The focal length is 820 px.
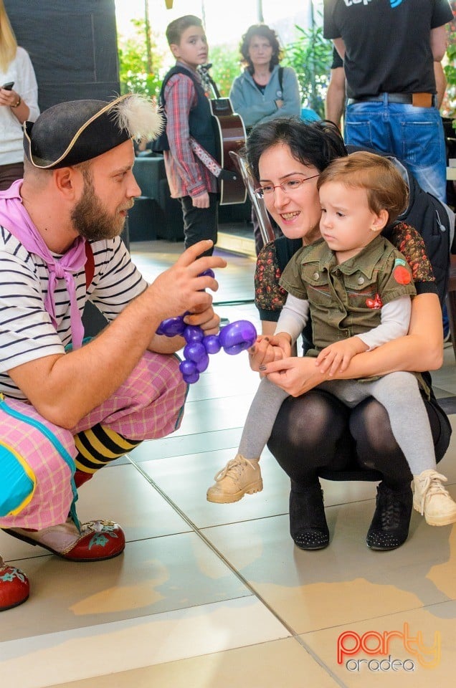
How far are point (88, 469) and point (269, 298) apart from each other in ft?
2.00

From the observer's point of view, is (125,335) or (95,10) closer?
(125,335)

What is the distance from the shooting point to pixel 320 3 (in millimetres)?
11000

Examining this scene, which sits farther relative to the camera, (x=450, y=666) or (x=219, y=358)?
(x=219, y=358)

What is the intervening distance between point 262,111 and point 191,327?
3.83m

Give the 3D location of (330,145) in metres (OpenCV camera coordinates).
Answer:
(0.24, -0.46, 1.92)

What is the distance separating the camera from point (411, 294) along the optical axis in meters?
1.80

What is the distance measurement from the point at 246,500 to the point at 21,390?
786mm

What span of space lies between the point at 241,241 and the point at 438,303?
6.23 m

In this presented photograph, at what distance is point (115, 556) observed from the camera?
1.92m

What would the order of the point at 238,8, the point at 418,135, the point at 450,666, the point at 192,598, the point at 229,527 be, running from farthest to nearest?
the point at 238,8, the point at 418,135, the point at 229,527, the point at 192,598, the point at 450,666

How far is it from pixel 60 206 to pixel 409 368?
0.83 m

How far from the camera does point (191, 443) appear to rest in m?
2.70

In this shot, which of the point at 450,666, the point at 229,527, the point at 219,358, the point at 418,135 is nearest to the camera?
the point at 450,666

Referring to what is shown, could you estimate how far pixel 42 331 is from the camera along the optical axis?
64.4 inches

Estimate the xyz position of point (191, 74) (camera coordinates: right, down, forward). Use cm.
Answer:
(-18, -138, 418)

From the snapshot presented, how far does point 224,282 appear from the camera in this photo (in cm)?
619

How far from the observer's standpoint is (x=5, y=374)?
5.77 feet

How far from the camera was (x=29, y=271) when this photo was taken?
1.68 m

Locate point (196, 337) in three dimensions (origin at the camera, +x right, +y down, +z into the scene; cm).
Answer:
(-7, -1, 172)

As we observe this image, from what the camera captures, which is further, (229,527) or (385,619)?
(229,527)

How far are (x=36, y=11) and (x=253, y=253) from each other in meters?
4.23

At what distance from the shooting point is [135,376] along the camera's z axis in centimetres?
194
